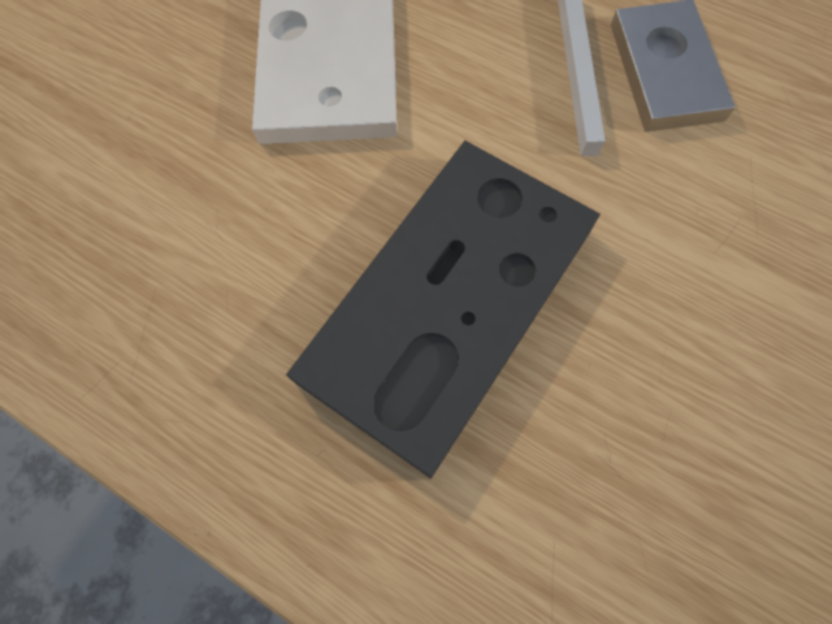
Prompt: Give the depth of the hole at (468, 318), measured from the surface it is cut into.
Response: approximately 0.5 centimetres

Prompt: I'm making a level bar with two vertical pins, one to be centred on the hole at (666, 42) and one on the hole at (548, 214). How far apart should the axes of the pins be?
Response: approximately 13.6 centimetres

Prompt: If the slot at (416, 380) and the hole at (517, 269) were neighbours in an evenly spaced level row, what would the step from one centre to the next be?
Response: approximately 7.2 centimetres

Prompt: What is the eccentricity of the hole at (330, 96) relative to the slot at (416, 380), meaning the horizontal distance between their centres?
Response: approximately 16.9 centimetres

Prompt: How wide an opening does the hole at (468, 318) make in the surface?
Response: approximately 0.7 centimetres

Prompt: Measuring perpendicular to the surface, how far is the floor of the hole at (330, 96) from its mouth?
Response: approximately 0.4 centimetres

